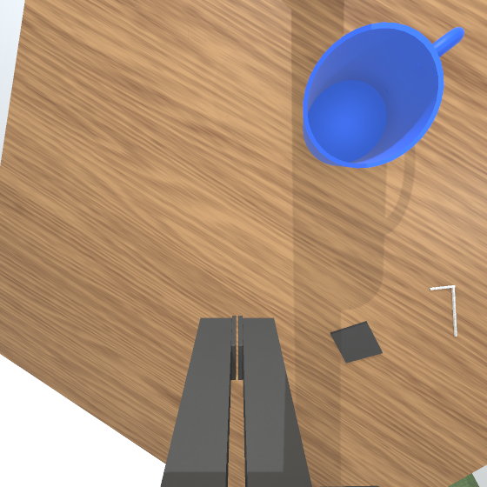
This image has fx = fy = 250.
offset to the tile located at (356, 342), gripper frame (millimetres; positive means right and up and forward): (159, -173, 199)
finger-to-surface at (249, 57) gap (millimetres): 296
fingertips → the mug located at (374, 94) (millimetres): 280
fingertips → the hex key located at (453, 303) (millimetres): 329
